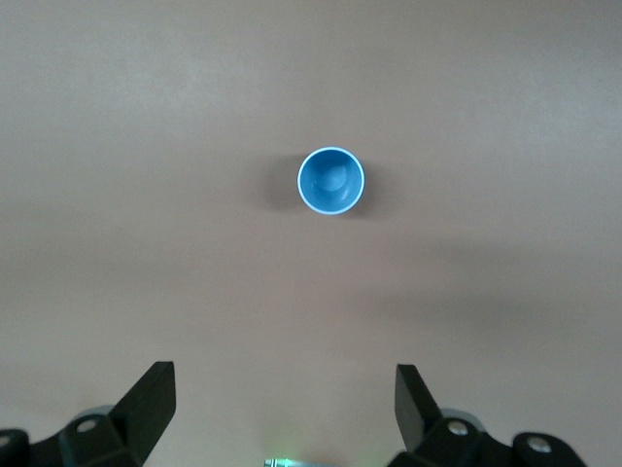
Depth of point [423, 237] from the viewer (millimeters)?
Approximately 558 mm
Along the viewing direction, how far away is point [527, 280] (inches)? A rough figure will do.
Approximately 22 in
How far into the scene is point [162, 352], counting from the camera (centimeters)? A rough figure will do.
Approximately 61 cm
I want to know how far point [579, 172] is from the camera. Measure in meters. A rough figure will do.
Approximately 0.53 m
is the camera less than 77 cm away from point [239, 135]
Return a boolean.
True
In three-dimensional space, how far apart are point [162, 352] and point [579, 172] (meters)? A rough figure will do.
Approximately 0.69 m
